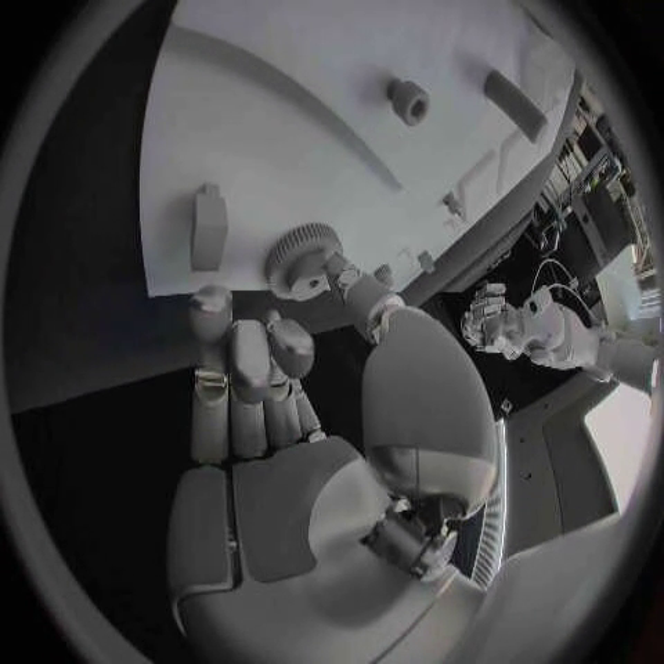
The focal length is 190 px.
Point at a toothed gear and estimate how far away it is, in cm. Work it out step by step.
Position in the image: (293, 269)
Edges: (272, 248), (321, 269)
Size in pixels = sqrt((321 - 272)^2 + (269 - 248)^2) = 53 px
Real size: about 3.3 cm
Depth = focal length * real size / size in pixels = 190 * 3.3 / 53 = 11.8 cm
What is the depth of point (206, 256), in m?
0.061
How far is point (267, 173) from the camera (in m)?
0.073
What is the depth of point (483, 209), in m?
0.205
